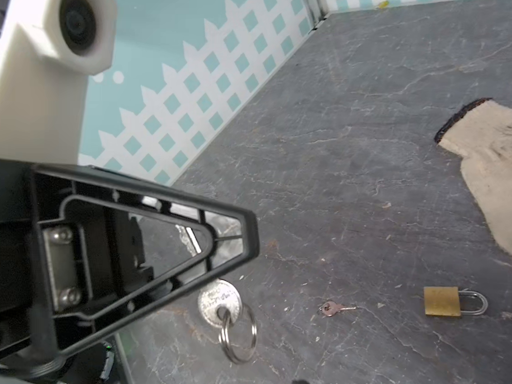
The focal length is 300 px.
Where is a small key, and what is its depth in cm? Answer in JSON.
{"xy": [331, 307], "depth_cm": 31.7}
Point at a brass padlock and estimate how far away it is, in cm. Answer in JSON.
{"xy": [440, 297], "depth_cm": 26.0}
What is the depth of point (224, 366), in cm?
35.2
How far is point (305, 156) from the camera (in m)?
0.46
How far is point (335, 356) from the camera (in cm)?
29.2
